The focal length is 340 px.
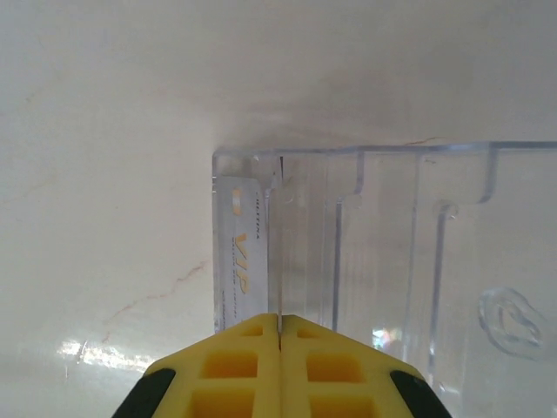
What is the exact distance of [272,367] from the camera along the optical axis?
0.064m

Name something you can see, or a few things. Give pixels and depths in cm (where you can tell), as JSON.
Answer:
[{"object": "clear plastic tray", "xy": [410, 260]}, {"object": "thin pale credit card", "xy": [244, 252], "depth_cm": 15.1}]

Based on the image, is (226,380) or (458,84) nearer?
(226,380)

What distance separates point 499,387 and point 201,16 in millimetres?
252

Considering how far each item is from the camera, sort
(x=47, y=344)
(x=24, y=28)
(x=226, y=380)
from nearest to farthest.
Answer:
(x=226, y=380), (x=24, y=28), (x=47, y=344)

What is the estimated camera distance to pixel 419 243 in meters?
0.178

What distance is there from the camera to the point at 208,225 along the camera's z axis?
0.174 m

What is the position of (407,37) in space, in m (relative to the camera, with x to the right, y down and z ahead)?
(0.063, -0.083, 0.164)

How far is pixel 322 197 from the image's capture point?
0.174m

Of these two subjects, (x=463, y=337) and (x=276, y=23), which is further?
(x=463, y=337)

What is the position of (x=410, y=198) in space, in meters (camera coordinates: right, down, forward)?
(0.068, -0.006, 0.175)

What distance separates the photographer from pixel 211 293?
0.179 m

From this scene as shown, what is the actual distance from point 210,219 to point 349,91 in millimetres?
94

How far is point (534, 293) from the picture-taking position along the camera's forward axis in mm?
183

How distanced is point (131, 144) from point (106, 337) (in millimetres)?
103

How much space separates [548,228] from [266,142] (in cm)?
15.5

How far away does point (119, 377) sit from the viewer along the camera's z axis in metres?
0.185

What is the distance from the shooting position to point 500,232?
178 millimetres
